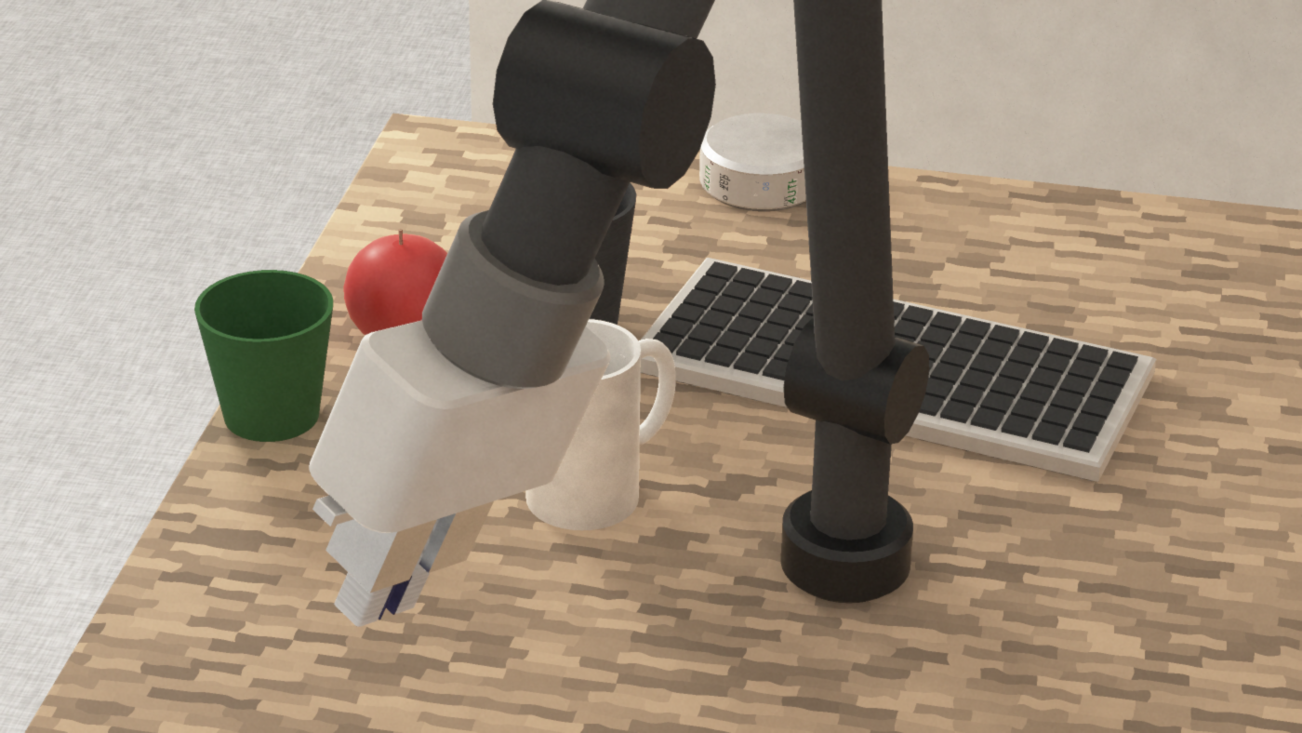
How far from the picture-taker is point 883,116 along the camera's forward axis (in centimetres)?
144.2

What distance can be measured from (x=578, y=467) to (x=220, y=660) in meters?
0.230

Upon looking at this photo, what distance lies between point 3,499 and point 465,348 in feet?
6.568

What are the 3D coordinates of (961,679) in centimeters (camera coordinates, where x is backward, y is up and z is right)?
(-155.5, -16.7, 16.6)

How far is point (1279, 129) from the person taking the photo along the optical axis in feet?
7.383

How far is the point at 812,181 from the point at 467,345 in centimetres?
42.8

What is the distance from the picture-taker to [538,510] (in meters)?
1.672

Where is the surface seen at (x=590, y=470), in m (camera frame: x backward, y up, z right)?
(-1.643, -0.059, -0.034)

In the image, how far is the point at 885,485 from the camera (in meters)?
1.596

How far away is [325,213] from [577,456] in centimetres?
189.4

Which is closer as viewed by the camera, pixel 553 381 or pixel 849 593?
pixel 553 381

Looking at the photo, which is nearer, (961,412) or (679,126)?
(679,126)

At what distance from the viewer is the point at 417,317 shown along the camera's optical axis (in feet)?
5.872

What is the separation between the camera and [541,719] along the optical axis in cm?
152.2

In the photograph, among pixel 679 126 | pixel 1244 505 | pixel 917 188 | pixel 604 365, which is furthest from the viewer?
pixel 917 188

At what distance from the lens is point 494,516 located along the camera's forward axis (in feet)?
5.496

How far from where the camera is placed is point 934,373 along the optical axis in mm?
1779
